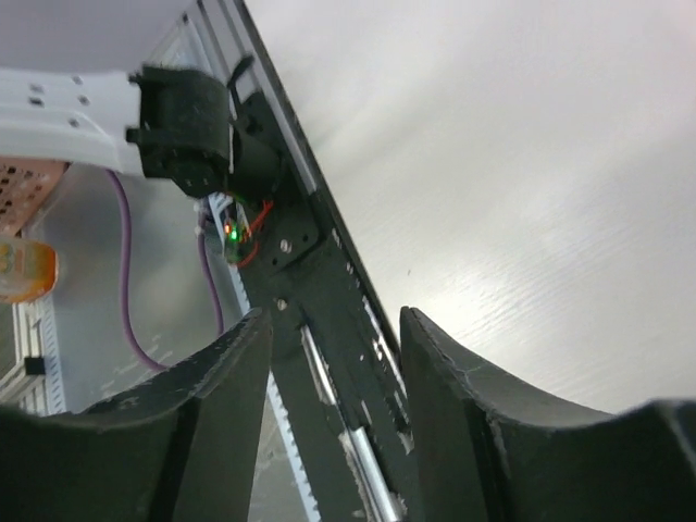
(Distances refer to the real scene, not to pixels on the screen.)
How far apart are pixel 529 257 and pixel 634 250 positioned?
62 mm

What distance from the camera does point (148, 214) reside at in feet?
1.900

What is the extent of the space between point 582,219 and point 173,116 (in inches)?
11.57

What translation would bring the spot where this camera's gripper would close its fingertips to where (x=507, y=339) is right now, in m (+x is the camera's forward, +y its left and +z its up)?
(0.171, -0.113, -0.036)

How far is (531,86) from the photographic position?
0.342 m

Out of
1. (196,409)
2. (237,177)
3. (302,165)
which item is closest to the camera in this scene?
(196,409)

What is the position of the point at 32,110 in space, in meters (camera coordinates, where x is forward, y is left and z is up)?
(0.312, 0.215, 0.102)

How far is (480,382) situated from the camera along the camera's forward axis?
0.286 ft

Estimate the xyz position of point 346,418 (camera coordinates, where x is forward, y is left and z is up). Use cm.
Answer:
(37.5, 0.2, -12.6)

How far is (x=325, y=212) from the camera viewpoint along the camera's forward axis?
42.4cm

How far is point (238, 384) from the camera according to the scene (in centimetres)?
10.1

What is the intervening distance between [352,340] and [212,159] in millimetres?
181

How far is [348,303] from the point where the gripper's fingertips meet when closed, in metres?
0.244

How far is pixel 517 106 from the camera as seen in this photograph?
0.345m

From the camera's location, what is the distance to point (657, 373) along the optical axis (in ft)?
0.889

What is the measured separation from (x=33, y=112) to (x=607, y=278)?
1.285 feet

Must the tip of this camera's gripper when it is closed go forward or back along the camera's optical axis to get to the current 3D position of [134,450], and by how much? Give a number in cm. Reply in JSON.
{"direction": "back", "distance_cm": 9.8}

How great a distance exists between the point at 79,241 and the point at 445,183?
0.544m

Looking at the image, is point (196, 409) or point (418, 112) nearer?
point (196, 409)

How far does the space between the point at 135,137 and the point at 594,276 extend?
324 millimetres

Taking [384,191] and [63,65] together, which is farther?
[63,65]

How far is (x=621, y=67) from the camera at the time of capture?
1.019 feet

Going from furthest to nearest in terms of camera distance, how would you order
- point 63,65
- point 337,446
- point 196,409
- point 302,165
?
point 63,65 > point 302,165 > point 337,446 > point 196,409

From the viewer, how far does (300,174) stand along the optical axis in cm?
44.6

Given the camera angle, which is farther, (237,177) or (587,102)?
(237,177)

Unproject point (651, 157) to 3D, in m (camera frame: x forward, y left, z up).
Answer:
(0.292, -0.187, 0.064)

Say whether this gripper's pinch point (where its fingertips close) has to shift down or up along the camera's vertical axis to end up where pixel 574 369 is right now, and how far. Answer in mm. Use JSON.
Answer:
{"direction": "down", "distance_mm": 50}
